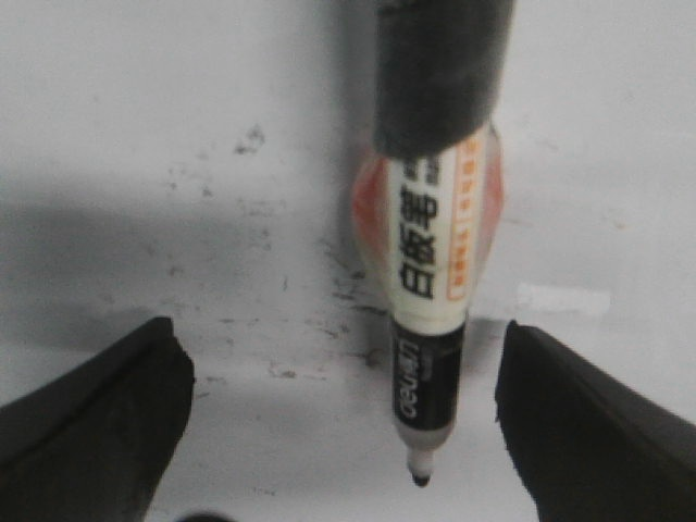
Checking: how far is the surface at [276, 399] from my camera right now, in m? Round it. Estimated at 0.15 m.
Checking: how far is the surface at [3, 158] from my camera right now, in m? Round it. Estimated at 0.12 m.
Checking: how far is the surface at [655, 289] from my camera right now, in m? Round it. Estimated at 0.13 m.
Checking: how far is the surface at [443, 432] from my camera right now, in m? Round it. Estimated at 0.12 m.
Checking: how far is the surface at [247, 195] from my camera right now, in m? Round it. Estimated at 0.12 m.
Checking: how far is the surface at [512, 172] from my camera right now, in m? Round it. Estimated at 0.11 m.
